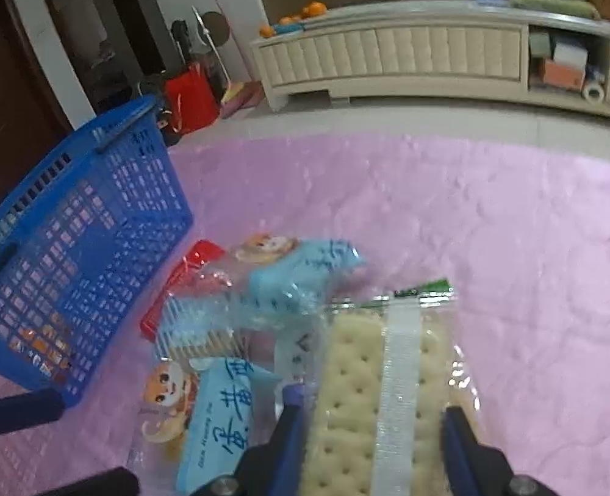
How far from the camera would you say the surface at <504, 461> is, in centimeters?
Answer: 7.0 centimeters
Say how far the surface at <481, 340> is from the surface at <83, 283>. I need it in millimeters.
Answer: 280 millimeters
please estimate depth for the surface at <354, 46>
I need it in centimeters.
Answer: 135.4 centimeters
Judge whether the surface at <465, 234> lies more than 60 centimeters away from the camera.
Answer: Nope
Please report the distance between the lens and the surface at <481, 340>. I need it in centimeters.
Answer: 17.2 centimeters
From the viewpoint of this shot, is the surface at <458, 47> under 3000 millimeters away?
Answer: Yep
